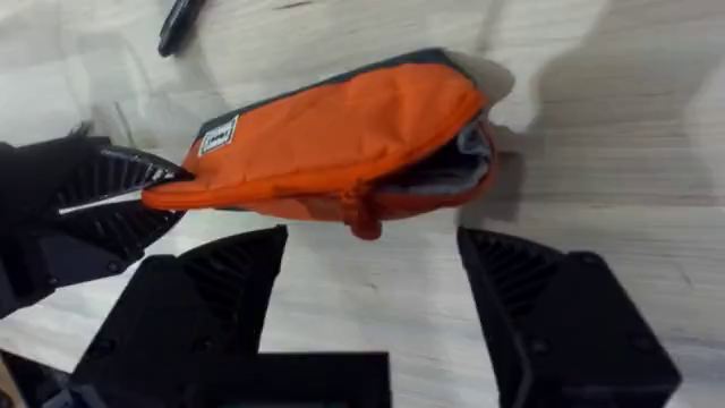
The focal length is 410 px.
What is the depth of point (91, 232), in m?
0.255
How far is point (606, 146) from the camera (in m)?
0.224
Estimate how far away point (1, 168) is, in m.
0.231
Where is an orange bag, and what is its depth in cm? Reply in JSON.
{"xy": [360, 151], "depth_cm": 19.3}
